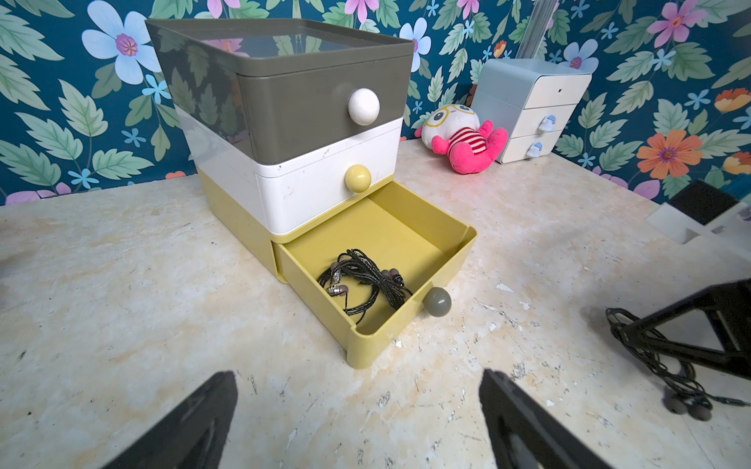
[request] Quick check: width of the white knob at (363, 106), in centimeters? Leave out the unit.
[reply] 2.8
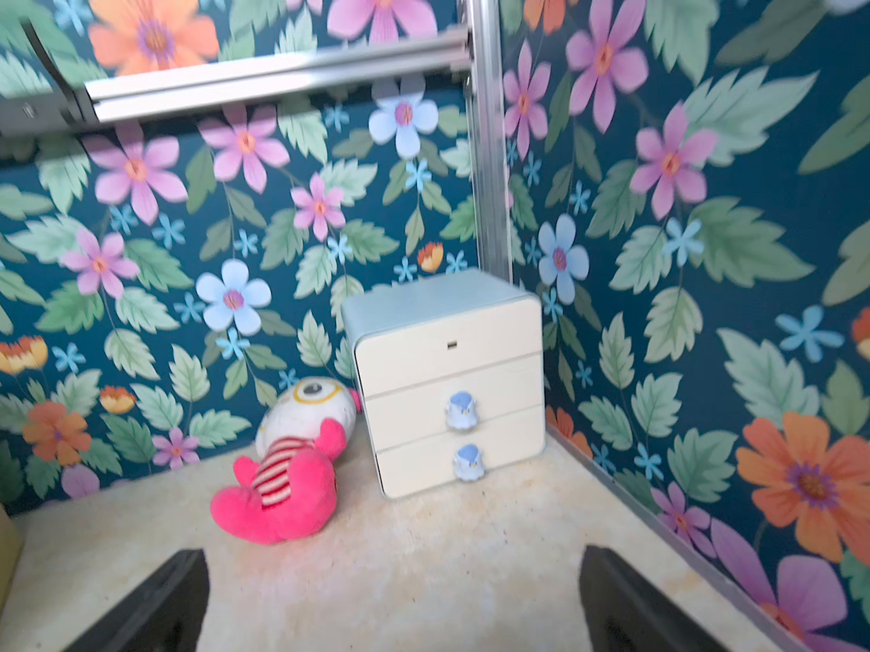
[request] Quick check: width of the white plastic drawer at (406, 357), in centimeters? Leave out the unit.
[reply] 5.1
